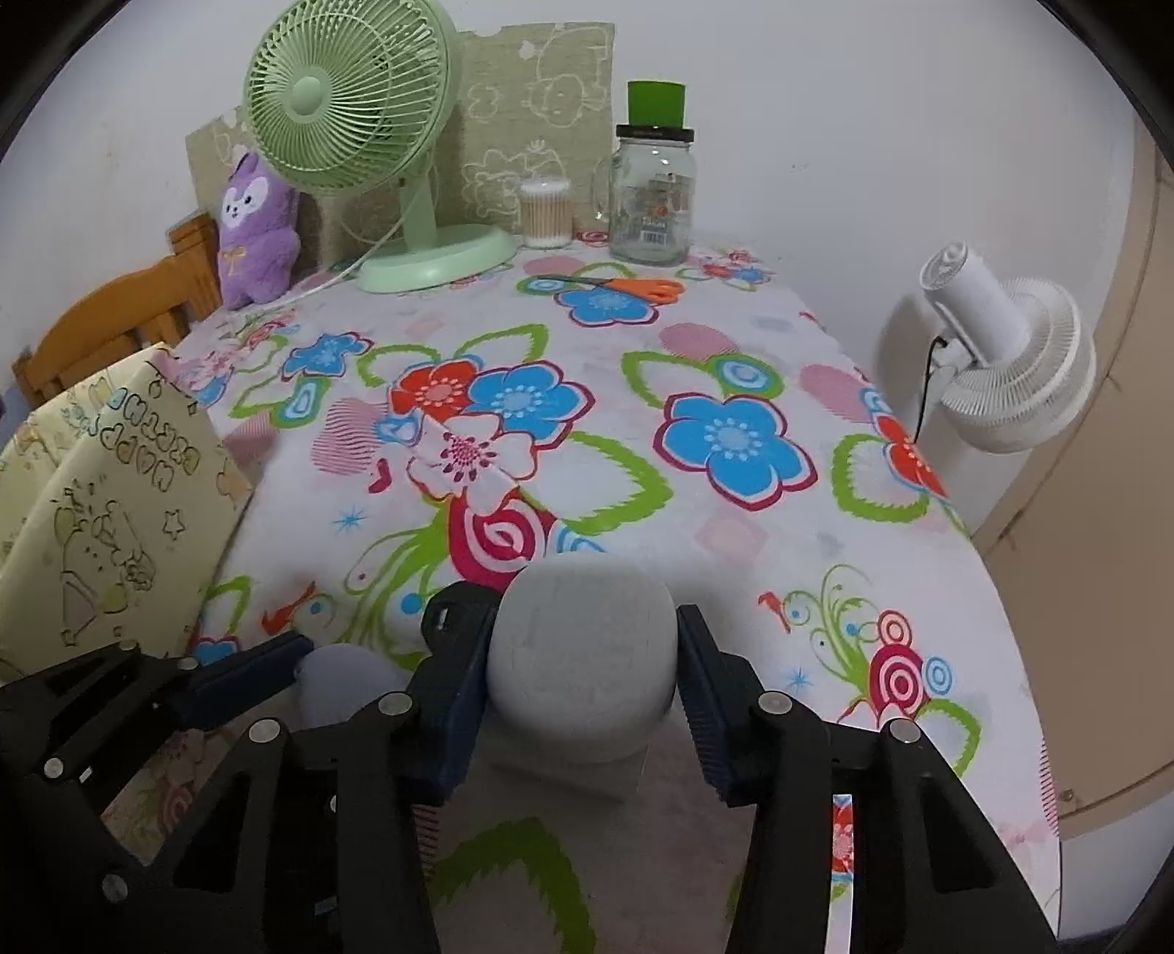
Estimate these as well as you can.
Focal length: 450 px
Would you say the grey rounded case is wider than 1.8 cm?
yes
